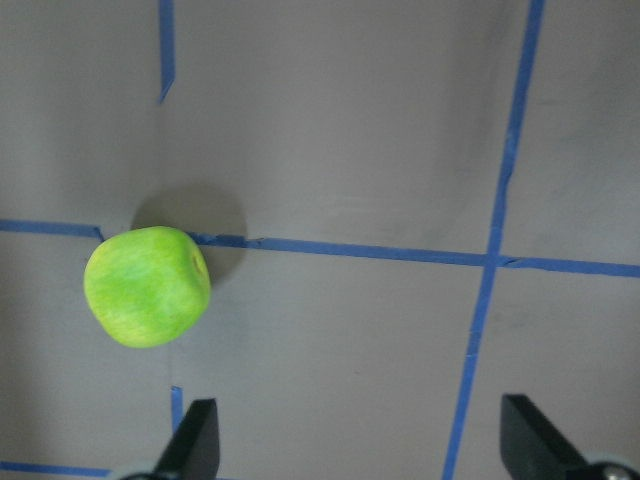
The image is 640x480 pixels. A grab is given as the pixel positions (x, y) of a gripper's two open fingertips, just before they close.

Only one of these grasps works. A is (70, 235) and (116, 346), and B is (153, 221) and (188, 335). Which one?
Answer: B

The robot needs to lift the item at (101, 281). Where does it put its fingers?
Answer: [[137, 222], [193, 330]]

